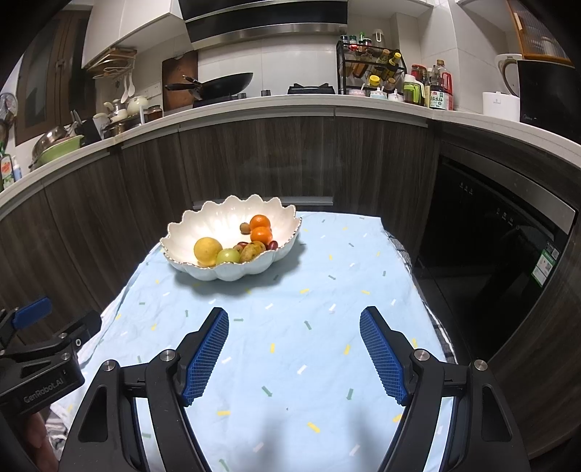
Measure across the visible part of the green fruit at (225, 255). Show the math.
Actual size ≈ 4.1 cm
Edge pixels: (216, 256), (240, 255)
Size in pixels = √((240 - 216)² + (256 - 255)²) = 24 px
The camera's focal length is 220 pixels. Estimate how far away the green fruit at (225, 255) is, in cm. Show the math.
Distance = focal length × actual size / size in pixels = 220 × 4.1 / 24 = 37.6 cm
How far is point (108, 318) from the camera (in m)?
0.29
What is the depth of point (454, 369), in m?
0.06
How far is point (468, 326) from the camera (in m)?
0.51
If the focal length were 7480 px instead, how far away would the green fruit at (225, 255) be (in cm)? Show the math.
Distance = focal length × actual size / size in pixels = 7480 × 4.1 / 24 = 1277.8 cm
